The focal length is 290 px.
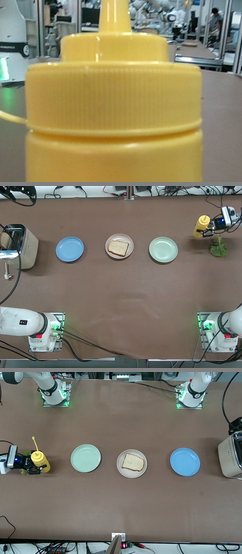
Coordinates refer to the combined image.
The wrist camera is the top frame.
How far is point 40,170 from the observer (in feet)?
0.278

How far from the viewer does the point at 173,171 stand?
8.2cm

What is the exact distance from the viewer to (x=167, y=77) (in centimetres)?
8.2

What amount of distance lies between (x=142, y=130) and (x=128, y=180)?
0.55 inches

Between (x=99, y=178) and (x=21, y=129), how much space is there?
0.646 meters

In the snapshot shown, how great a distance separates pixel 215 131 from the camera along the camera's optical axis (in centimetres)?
72.0

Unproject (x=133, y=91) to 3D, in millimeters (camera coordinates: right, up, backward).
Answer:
(3, 0, -79)

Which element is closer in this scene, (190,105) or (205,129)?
(190,105)

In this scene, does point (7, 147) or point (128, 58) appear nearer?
point (128, 58)

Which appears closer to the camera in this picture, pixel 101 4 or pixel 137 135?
pixel 137 135

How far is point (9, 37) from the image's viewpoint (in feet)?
3.545

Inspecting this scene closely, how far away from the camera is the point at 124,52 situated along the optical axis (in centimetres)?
8.7

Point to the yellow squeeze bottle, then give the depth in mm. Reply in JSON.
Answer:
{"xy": [114, 162], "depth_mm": 76}

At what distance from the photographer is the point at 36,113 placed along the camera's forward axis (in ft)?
0.286

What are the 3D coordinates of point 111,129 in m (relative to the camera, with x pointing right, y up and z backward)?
(-0.003, -0.011, -0.078)

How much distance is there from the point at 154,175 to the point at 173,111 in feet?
0.063

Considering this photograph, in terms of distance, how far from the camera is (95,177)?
0.077m

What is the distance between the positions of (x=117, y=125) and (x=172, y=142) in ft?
0.056
